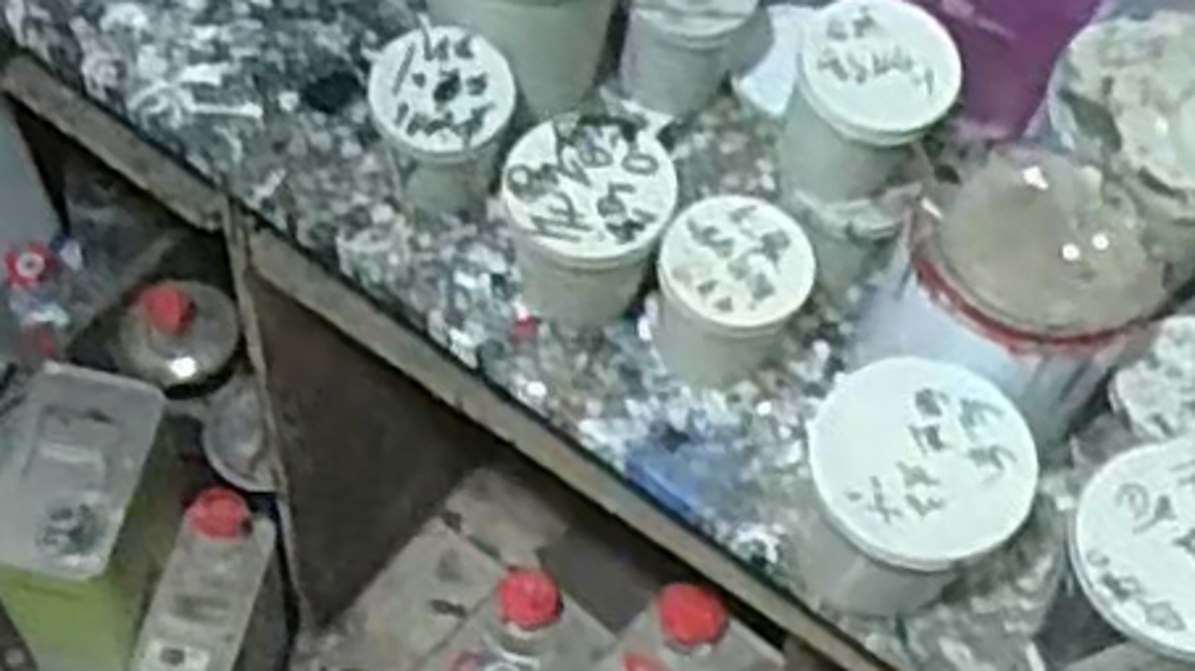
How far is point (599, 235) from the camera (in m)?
0.769
